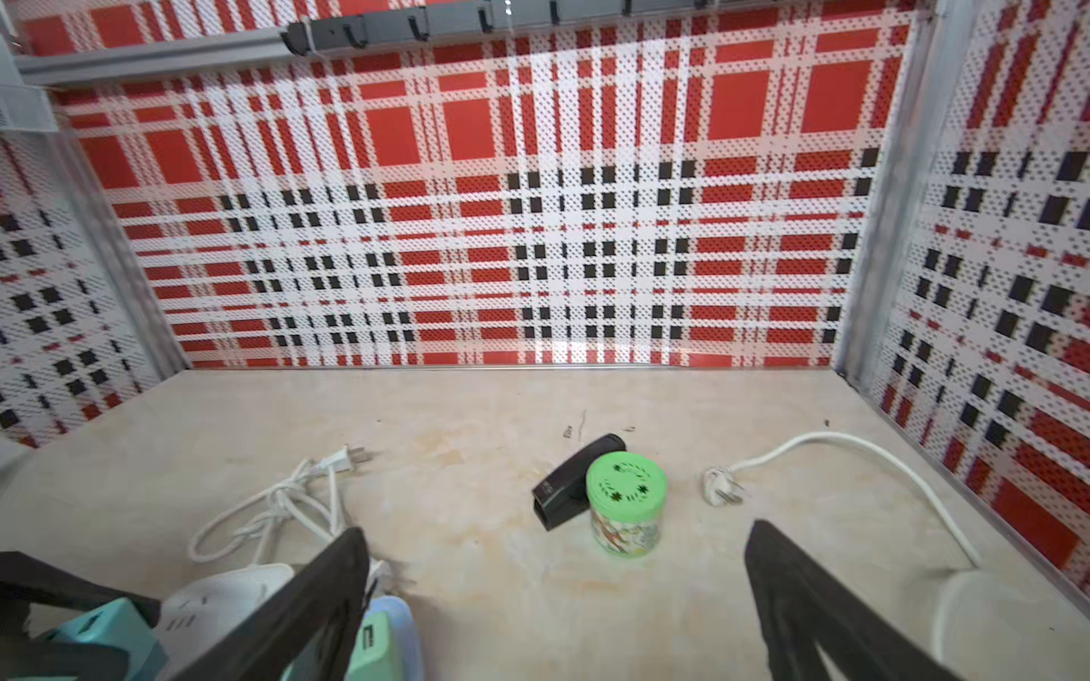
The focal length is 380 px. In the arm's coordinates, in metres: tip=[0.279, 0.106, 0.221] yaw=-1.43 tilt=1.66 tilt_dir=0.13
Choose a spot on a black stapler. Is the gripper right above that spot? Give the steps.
Black stapler: at (575, 480)
Where the gripper would land: below the image
Gap right in the image ≈ 0.015 m
Gap up in the image ≈ 0.211 m
Image right, in the arm's axes = (cos(yaw), sin(yaw)) = (cos(-1.43), sin(-1.43)) = (0.140, -0.990)
Image up, in the arm's axes = (-sin(yaw), cos(yaw)) = (0.990, 0.140)
Move = gap right × image right + gap up × image up = 0.015 × (0.140, -0.990) + 0.211 × (0.990, 0.140) = (0.211, 0.015) m
Goal = tip + move = (0.279, 0.106) + (0.211, 0.015) = (0.490, 0.121) m
Length of the move = √(0.211² + 0.015²) = 0.212 m
Lined up (within 0.02 m)? 0.212 ≥ 0.02, so no
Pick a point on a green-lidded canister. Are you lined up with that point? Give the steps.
Green-lidded canister: at (627, 501)
Where the gripper would land: below the image
Gap right in the image ≈ 0.055 m
Gap up in the image ≈ 0.175 m
Image right, in the arm's axes = (cos(yaw), sin(yaw)) = (cos(-1.43), sin(-1.43)) = (0.140, -0.990)
Image up, in the arm's axes = (-sin(yaw), cos(yaw)) = (0.990, 0.140)
Move = gap right × image right + gap up × image up = 0.055 × (0.140, -0.990) + 0.175 × (0.990, 0.140) = (0.181, -0.030) m
Goal = tip + move = (0.279, 0.106) + (0.181, -0.030) = (0.460, 0.076) m
Length of the move = √(0.181² + (-0.030)²) = 0.183 m
Lined up (within 0.02 m)? 0.183 ≥ 0.02, so no
